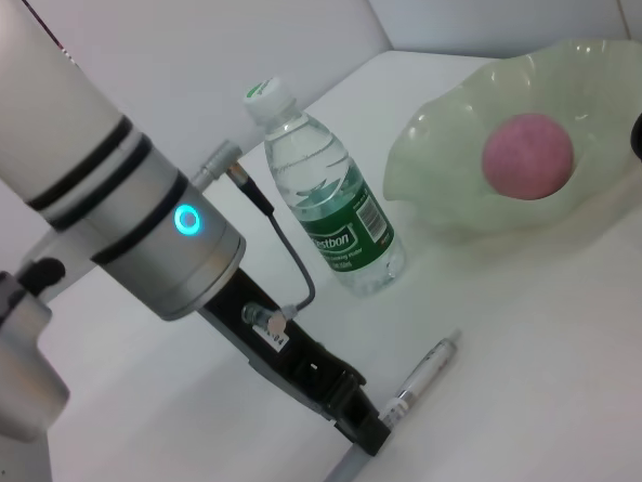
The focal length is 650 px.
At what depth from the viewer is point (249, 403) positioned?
48.6 cm

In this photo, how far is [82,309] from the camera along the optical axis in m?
0.777

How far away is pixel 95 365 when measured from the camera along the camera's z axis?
0.654 metres

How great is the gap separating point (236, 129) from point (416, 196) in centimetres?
45.0

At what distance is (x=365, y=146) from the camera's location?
73.0 centimetres

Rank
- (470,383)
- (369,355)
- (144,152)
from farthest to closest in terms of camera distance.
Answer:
(369,355) > (470,383) > (144,152)

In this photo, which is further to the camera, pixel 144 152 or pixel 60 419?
pixel 60 419

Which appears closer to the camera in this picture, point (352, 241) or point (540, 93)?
point (352, 241)

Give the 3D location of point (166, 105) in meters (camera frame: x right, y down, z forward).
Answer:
(-0.201, -0.176, 0.858)

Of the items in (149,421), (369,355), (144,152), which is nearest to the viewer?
(144,152)

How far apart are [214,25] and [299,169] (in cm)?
46.2

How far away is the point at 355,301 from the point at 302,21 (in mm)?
508

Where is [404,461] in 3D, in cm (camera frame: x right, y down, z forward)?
(4.7, 12.6, 37.5)

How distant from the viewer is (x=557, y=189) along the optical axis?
0.476 metres

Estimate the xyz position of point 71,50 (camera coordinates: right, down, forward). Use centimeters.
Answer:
(-29.8, -22.8, 79.7)

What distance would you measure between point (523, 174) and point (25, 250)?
643 mm

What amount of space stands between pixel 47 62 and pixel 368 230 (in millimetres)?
274

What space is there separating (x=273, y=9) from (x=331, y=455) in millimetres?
637

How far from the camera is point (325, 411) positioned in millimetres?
347

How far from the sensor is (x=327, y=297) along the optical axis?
54.0 cm

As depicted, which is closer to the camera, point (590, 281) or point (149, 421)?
point (590, 281)

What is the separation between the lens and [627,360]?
351mm

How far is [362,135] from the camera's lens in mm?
754
